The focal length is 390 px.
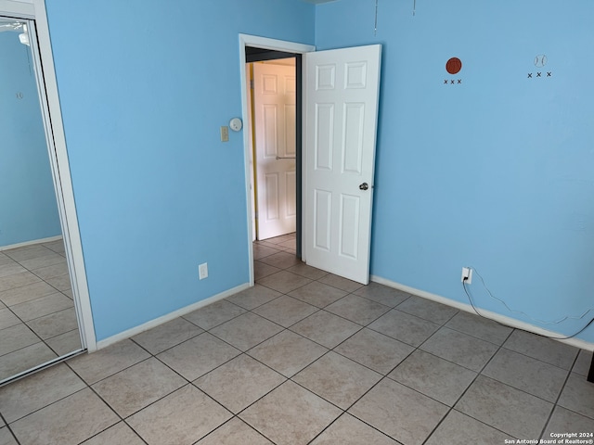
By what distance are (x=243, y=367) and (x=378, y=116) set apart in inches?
85.8

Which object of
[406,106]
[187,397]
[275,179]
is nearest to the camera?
[187,397]

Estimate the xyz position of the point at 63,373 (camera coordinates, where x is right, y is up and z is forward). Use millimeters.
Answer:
(-1358, -877, 2275)

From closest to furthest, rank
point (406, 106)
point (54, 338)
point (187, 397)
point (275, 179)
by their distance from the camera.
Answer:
1. point (187, 397)
2. point (54, 338)
3. point (406, 106)
4. point (275, 179)

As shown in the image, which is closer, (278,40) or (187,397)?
(187,397)

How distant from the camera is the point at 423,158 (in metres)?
3.01

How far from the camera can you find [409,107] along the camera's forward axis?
119 inches

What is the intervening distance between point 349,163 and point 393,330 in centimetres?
140

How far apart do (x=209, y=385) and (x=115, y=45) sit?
2022 mm

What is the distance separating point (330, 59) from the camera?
3232mm

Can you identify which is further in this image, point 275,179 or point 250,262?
point 275,179

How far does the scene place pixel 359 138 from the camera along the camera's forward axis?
320 centimetres

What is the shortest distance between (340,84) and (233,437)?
8.64ft

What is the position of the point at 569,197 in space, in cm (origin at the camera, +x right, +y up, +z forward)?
(168, 15, 241)

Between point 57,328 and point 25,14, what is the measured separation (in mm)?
1805

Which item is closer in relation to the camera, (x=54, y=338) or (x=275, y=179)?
(x=54, y=338)

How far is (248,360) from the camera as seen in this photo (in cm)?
240

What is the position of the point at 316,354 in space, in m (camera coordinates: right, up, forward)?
(0.13, -0.83, 2.46)

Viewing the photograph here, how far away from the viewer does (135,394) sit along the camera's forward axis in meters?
2.11

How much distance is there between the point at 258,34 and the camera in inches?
118

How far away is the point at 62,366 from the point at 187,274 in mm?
949

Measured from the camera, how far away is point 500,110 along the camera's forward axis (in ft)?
8.44

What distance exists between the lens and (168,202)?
270 cm
